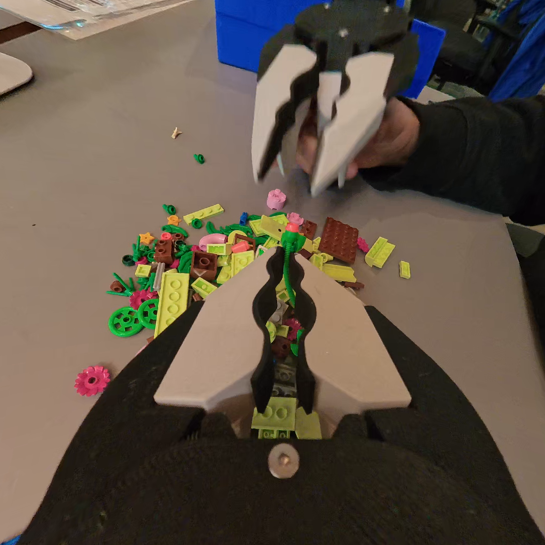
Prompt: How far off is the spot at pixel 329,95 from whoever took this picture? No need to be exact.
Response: 7 inches

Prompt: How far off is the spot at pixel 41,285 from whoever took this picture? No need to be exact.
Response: 7 inches

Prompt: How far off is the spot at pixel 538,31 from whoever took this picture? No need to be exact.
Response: 49 inches

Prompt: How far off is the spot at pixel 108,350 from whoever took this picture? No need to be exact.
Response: 6 inches

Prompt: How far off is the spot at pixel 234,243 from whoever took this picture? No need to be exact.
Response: 8 inches

